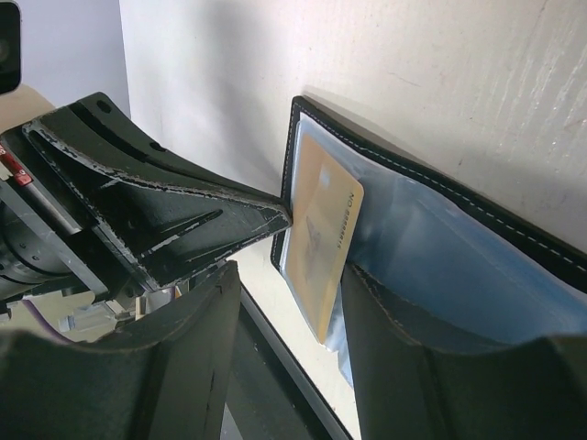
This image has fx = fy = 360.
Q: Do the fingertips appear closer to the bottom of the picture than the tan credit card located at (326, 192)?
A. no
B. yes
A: B.
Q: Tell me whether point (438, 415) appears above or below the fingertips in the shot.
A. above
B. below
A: B.
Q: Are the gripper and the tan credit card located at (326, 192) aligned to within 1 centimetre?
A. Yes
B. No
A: B.
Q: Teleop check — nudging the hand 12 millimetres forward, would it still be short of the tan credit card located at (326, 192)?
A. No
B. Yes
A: B.
